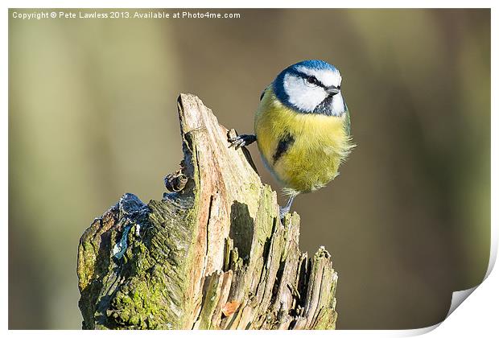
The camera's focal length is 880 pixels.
- object width the tree stump: 13.0 cm.
- the tree stump depth value: 45.4 cm.
